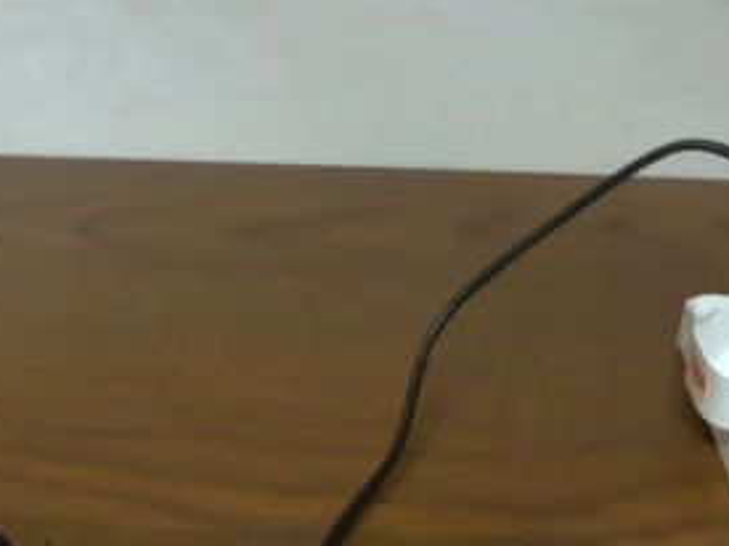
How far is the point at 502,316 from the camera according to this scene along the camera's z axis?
1.461ft

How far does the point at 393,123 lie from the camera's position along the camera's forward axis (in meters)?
0.61

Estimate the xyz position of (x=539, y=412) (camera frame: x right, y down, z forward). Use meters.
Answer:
(0.078, 0.062, 0.376)

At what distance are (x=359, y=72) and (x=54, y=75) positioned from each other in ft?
0.70

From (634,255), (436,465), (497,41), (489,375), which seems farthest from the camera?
(497,41)

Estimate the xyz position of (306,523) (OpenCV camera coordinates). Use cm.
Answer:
(-2.1, 9.5, 32.7)

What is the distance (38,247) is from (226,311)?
14.6 centimetres

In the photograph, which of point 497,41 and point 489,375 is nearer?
point 489,375

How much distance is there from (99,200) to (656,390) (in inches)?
15.10

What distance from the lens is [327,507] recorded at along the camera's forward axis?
1.093ft

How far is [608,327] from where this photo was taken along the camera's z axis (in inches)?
17.05

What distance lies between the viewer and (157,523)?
13.04 inches

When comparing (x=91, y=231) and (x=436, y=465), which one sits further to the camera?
(x=91, y=231)

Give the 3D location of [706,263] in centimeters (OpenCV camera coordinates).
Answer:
(20.0, -0.6, 48.7)

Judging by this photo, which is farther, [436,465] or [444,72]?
[444,72]

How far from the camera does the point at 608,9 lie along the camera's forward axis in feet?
1.83

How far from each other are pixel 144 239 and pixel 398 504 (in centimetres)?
27.3

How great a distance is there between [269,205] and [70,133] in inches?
6.78

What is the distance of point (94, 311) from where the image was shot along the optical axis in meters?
0.47

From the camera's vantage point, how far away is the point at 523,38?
1.880 ft

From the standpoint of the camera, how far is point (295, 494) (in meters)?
0.34

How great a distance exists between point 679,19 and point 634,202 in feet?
0.41

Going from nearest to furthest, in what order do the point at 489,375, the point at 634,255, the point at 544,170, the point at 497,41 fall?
1. the point at 489,375
2. the point at 634,255
3. the point at 497,41
4. the point at 544,170
